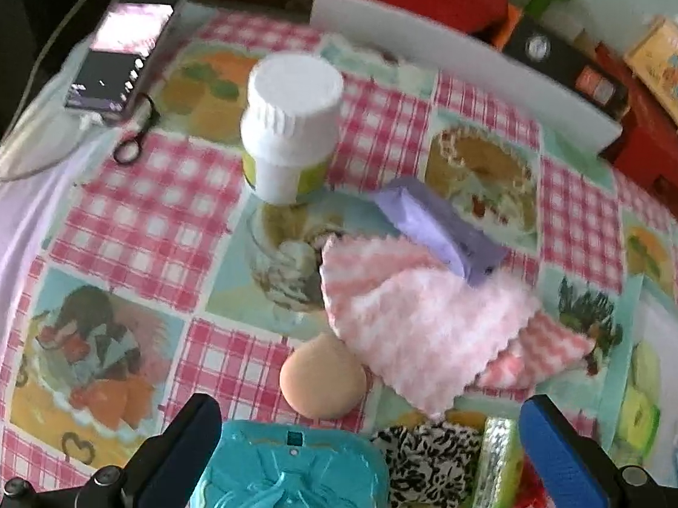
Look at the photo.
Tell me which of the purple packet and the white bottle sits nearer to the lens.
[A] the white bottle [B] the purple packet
[A] the white bottle
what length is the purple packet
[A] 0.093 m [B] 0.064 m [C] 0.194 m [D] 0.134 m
[A] 0.093 m
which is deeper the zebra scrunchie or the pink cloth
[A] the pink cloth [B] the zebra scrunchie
[A] the pink cloth
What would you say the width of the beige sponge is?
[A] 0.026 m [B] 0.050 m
[B] 0.050 m
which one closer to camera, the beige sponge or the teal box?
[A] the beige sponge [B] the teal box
[B] the teal box
